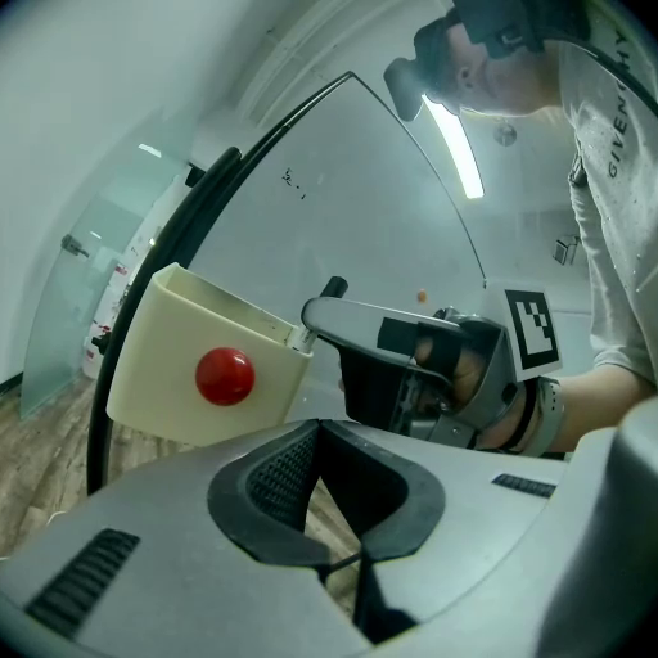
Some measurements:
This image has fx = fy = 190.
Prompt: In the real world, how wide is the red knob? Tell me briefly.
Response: The red knob: about 0.031 meters.

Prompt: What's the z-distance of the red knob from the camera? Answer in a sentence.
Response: It's 0.093 meters away.

